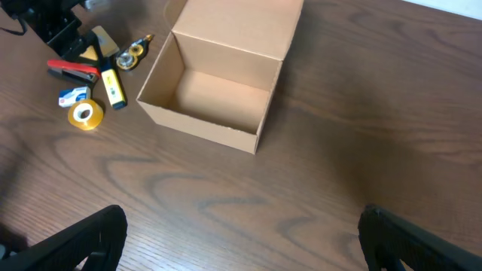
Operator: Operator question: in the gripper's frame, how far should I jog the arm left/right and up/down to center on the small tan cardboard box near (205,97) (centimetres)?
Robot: 6.8 cm left and 6.0 cm down
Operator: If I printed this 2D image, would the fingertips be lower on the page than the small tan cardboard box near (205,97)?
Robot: yes
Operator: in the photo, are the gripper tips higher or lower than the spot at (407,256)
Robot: higher
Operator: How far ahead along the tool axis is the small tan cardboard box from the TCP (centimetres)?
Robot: 38.7 cm
